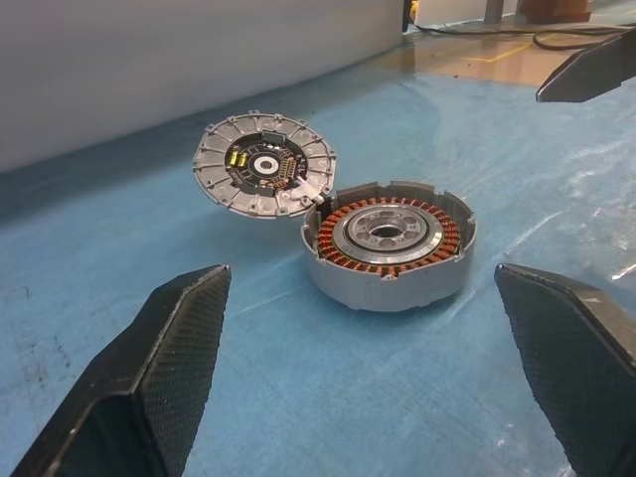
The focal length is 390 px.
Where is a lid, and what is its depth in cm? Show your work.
Position in the image: (261, 164)
Edges: (194, 156), (333, 175)
Apparent size = sqrt((333 - 194)**2 + (175 - 156)**2) = 140 px
True size ~ 8.8 cm
Distance = focal length * true size / apparent size = 390 * 8.8 / 140 = 24.5 cm
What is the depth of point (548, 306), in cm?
8.0
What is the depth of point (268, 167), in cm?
25.2
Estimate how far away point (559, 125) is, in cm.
37.5
